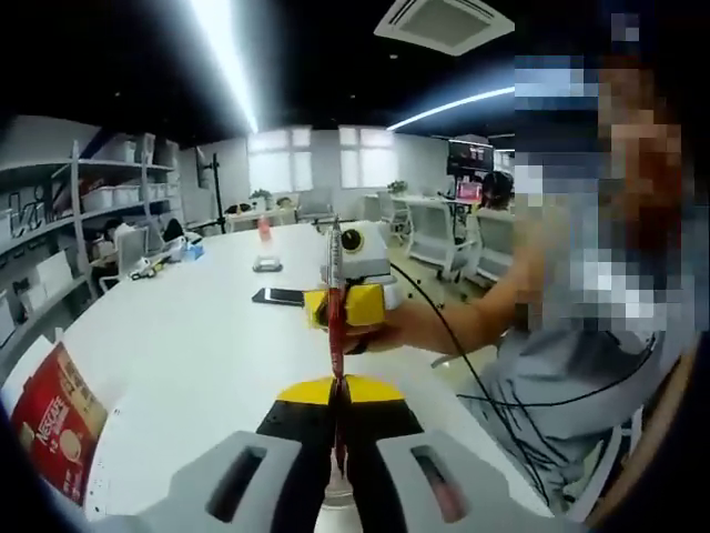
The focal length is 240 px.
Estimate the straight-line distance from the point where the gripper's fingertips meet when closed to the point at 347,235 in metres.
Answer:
0.15

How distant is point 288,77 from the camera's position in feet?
7.68

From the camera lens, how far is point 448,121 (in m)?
3.91

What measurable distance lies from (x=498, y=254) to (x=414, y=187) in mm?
4207

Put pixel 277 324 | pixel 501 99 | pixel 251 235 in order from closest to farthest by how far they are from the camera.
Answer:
pixel 277 324, pixel 251 235, pixel 501 99

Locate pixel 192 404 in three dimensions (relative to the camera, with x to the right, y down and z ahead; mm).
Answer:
(-262, 228, 276)

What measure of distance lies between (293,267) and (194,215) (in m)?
4.23

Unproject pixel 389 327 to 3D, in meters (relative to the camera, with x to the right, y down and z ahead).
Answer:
(0.052, 0.073, 0.284)

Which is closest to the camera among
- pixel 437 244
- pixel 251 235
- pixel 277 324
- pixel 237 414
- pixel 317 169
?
pixel 237 414

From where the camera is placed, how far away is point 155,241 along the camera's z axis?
6.299ft

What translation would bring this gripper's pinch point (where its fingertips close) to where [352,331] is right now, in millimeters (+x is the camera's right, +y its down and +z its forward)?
(6, 17, 122)

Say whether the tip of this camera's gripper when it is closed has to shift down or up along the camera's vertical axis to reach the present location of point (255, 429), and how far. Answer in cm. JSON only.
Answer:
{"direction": "down", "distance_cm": 18.0}

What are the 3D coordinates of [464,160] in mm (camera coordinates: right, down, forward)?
(1356, -1264, 2291)

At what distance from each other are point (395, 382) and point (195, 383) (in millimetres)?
358

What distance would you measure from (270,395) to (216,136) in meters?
5.34

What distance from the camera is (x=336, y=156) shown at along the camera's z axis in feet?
15.30

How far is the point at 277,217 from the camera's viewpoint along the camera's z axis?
3195mm

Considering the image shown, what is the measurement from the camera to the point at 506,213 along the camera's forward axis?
1289 millimetres

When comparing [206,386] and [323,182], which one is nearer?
[206,386]

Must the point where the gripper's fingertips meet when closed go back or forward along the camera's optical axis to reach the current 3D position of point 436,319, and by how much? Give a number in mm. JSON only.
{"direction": "forward", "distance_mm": 194}

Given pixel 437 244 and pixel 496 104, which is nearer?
pixel 437 244

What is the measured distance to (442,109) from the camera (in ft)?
10.42

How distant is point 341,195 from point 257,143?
2180 mm

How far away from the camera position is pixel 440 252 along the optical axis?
1.77m

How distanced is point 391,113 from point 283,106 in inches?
84.02

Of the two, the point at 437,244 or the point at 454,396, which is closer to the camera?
the point at 454,396

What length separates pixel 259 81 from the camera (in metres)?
2.29
